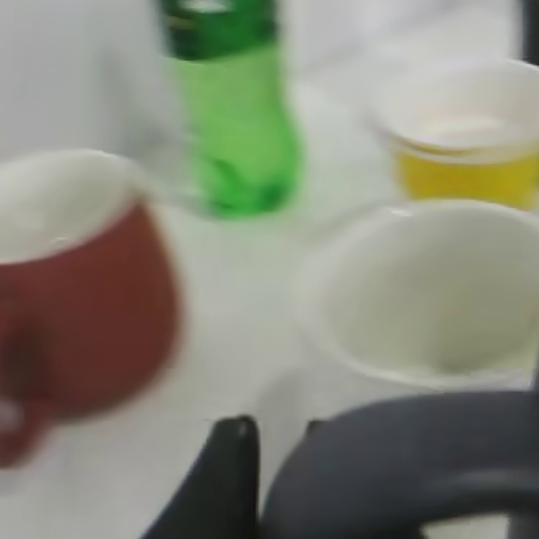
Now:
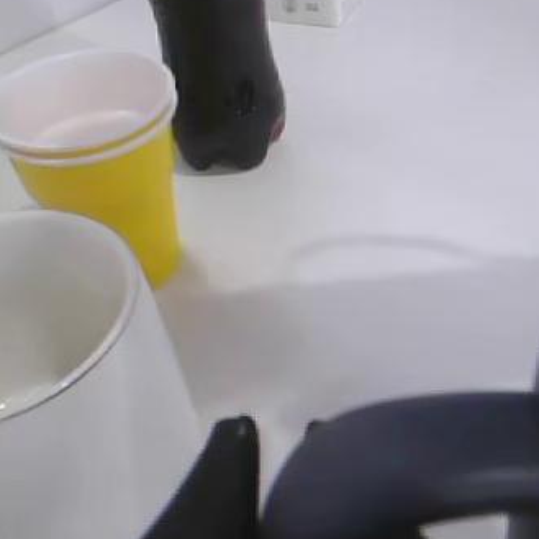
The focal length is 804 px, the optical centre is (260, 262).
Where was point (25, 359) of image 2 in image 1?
[415, 342]
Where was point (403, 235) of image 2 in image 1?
out of view
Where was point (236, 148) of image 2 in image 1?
out of view
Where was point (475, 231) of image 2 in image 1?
out of view
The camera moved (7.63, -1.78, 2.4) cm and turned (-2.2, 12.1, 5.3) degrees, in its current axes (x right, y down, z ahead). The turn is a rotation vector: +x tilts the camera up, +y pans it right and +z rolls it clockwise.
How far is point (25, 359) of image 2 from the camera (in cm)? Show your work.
In image 1: (415, 342)
Lens distortion: small
Without the rotation = (415, 342) rotated by (2.2, -12.1, -5.3) degrees = (248, 303)
Disparity in x = 248 − 25 = 223 px
Pixels from centre = 248 − 260 = -12 px
Depth = (focal length × move right − pixels from centre × move ahead) / disparity = (804 × 7.63 − (-12) × 2.4) / 223 = (6134.52 − (-28.8)) / 223 = 6163.32 / 223 = 27.6 cm
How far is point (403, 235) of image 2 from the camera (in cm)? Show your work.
In image 1: out of view, so can't triangulate
Depth ≈ 35.2 cm
